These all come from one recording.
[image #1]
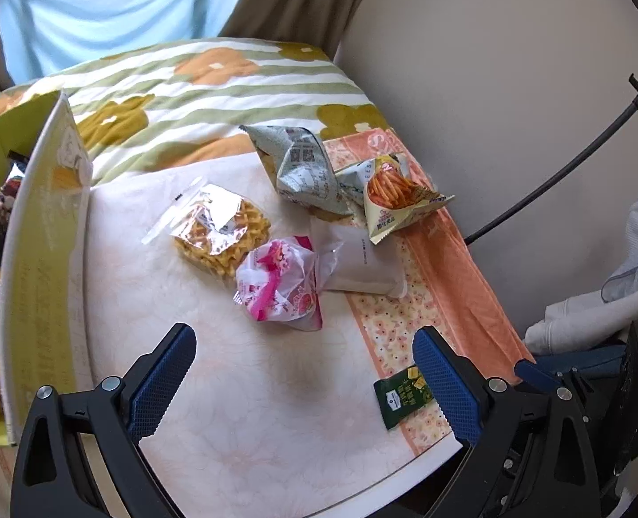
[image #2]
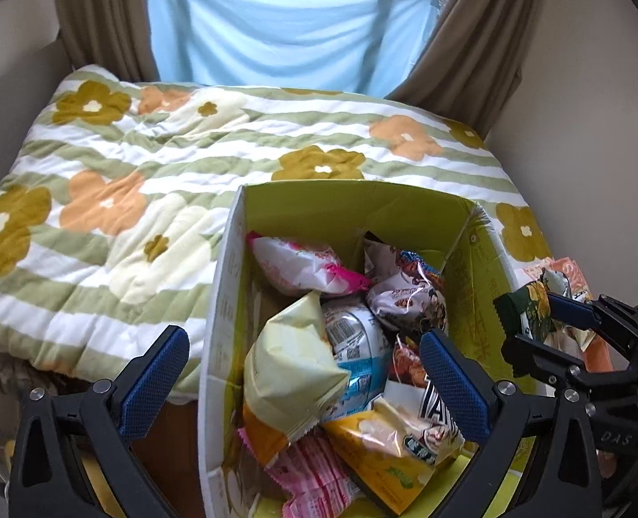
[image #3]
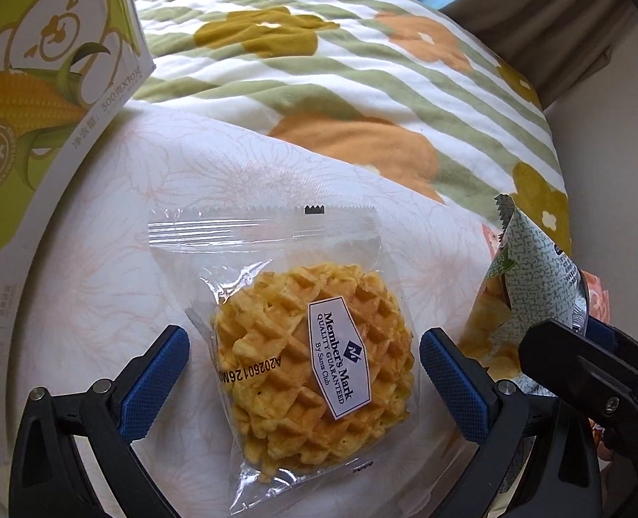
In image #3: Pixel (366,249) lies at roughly 133 mm from the camera.
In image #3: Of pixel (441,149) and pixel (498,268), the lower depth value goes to pixel (498,268).
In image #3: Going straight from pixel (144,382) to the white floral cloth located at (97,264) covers 74 mm.
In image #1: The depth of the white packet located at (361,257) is 259 mm.
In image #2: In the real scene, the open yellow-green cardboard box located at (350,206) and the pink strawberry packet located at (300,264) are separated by 74 mm, point to point.
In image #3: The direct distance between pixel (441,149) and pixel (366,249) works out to 368 mm.
